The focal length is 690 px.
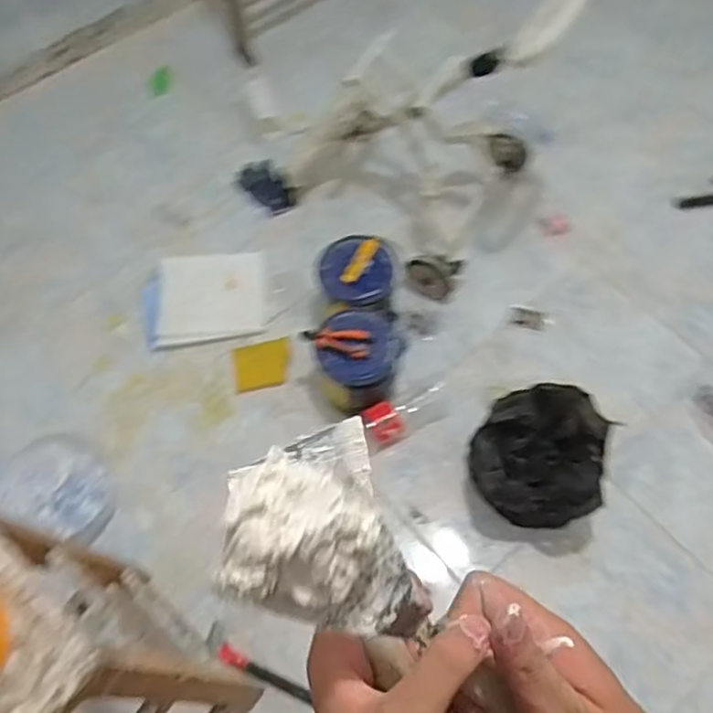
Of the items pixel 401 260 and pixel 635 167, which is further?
pixel 635 167

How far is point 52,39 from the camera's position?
2.121 metres

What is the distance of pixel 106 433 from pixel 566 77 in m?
1.567

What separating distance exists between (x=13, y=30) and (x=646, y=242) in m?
1.904

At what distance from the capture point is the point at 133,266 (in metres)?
1.787

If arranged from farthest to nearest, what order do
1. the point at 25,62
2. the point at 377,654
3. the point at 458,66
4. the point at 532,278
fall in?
the point at 25,62 > the point at 532,278 > the point at 458,66 > the point at 377,654

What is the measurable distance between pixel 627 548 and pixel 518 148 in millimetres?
1020

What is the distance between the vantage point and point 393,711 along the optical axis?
0.977 feet

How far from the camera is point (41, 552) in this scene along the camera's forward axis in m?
1.005

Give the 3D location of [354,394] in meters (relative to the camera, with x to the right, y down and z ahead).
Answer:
(-0.005, 0.083, 1.511)

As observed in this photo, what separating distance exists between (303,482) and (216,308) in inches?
58.17

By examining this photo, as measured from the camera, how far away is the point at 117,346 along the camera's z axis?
5.561ft

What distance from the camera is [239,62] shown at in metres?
2.030

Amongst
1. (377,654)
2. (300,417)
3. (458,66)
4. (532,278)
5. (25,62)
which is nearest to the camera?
(377,654)

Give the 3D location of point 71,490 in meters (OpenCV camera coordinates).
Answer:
(-0.618, 0.291, 1.499)

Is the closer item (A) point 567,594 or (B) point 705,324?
(A) point 567,594

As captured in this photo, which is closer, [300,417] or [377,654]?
[377,654]

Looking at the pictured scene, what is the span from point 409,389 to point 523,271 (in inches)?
18.22

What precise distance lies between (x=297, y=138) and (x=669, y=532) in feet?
4.518

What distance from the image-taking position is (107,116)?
2.031m

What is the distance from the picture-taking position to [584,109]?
75.68 inches

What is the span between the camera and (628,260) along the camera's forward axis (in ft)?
5.703

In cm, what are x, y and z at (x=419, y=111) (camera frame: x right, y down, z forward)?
(13.8, -53.9, 152.3)
